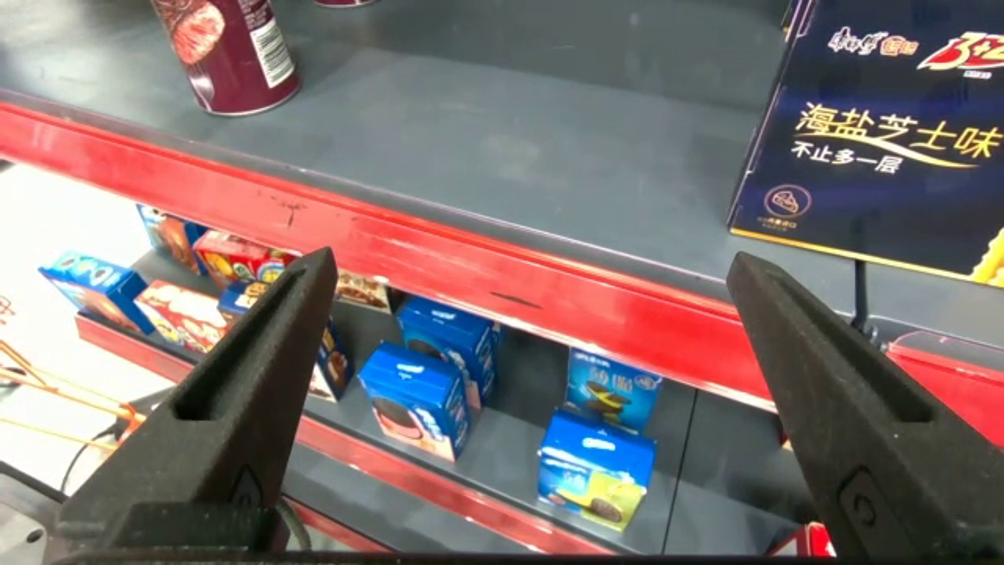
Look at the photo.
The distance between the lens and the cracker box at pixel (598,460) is forty-six centimetres.
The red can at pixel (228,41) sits twenty-nine centimetres from the camera.
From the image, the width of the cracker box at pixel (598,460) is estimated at ten centimetres.
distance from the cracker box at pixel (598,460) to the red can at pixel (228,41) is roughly forty-two centimetres
